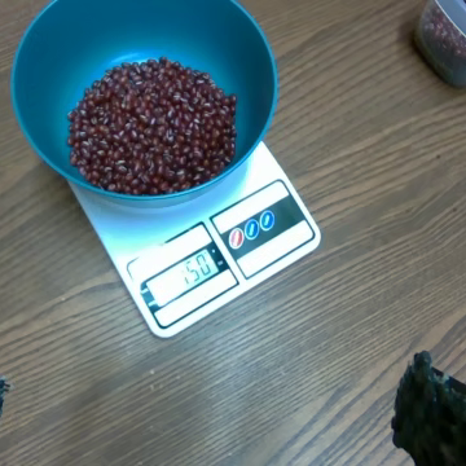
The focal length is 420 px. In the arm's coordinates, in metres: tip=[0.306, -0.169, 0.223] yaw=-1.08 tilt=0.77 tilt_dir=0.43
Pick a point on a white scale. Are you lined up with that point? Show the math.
White scale: pixel (272, 233)
Going straight down, the gripper lands at: (184, 373)
Offset right in the image ≈ 0.066 m
Offset up in the image ≈ 0.106 m
Image right, in the arm's axes = (cos(yaw), sin(yaw)) = (cos(-1.08), sin(-1.08)) = (0.471, -0.882)
Image up, in the arm's axes = (-sin(yaw), cos(yaw)) = (0.882, 0.471)
Move = offset right × image right + offset up × image up = 0.066 × (0.471, -0.882) + 0.106 × (0.882, 0.471) = (0.125, -0.008) m
Target = tip + move = (0.306, -0.169) + (0.125, -0.008) = (0.431, -0.177) m
Distance to move = √(0.125² + (-0.008)²) = 0.125 m
Lined up (within 0.02 m)? 0.125 ≥ 0.02, so no
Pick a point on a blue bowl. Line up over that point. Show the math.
Blue bowl: pixel (49, 65)
Going straight down, the gripper lands at: (184, 373)
Offset right in the image ≈ -0.100 m
Offset up in the image ≈ 0.204 m
Image right, in the arm's axes = (cos(yaw), sin(yaw)) = (cos(-1.08), sin(-1.08)) = (0.471, -0.882)
Image up, in the arm's axes = (-sin(yaw), cos(yaw)) = (0.882, 0.471)
Move = offset right × image right + offset up × image up = -0.100 × (0.471, -0.882) + 0.204 × (0.882, 0.471) = (0.133, 0.184) m
Target = tip + move = (0.306, -0.169) + (0.133, 0.184) = (0.439, 0.015) m
Distance to move = √(0.133² + 0.184²) = 0.227 m
Lined up to begin with (within 0.02 m)? 0.227 ≥ 0.02, so no
